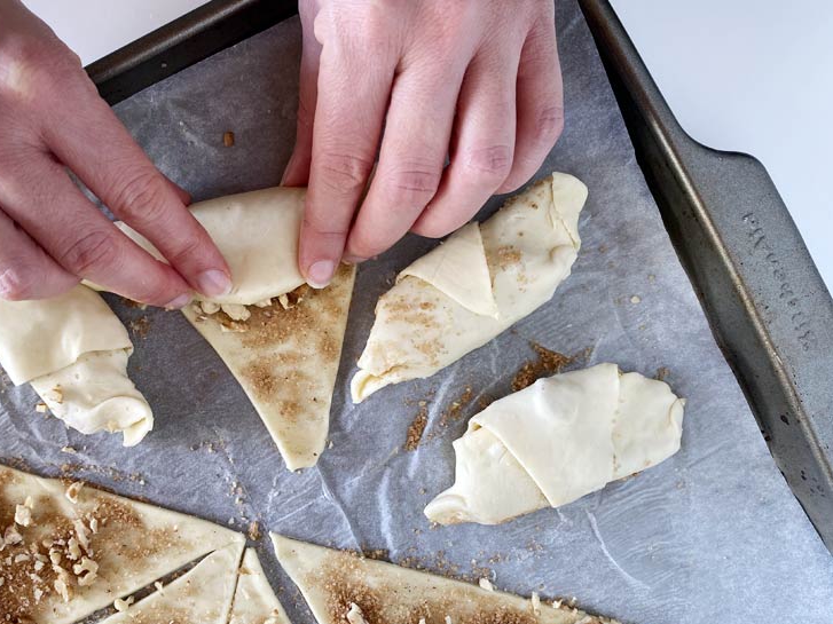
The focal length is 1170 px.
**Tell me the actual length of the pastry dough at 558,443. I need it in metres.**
0.095

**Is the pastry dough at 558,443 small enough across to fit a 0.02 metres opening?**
no

